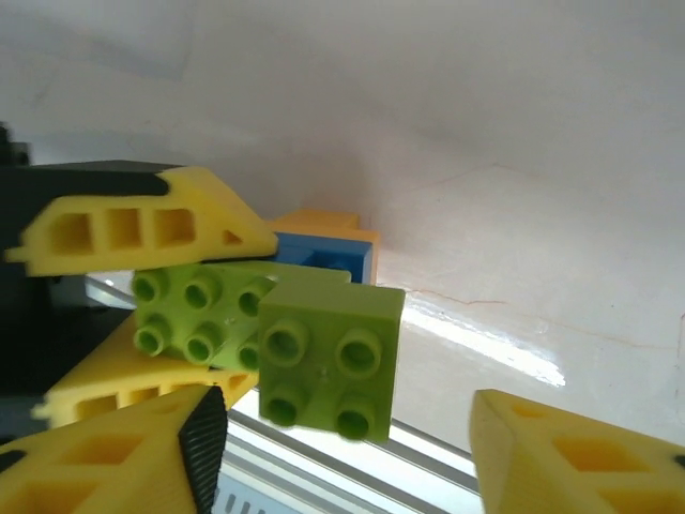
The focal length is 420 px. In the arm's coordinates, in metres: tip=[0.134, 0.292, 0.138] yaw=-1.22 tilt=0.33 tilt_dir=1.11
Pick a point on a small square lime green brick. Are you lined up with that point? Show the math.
Small square lime green brick: pixel (329, 336)
Where the gripper would land: (346, 407)
Error right in the picture ≈ -0.004 m
Error up in the picture ≈ 0.015 m
Picture right, in the arm's axes = (cos(yaw), sin(yaw)) = (cos(-1.22), sin(-1.22)) = (0.344, -0.939)
Picture up, in the arm's axes = (-sin(yaw), cos(yaw)) = (0.939, 0.344)
Move = error right · picture right + error up · picture up = -0.004 · (0.344, -0.939) + 0.015 · (0.939, 0.344) = (0.013, 0.009) m
Goal = tip + move = (0.134, 0.292) + (0.013, 0.009) = (0.147, 0.301) m
Distance to move = √(0.013² + 0.009²) = 0.016 m
Lined up (within 0.02 m)? 0.016 < 0.02, so yes
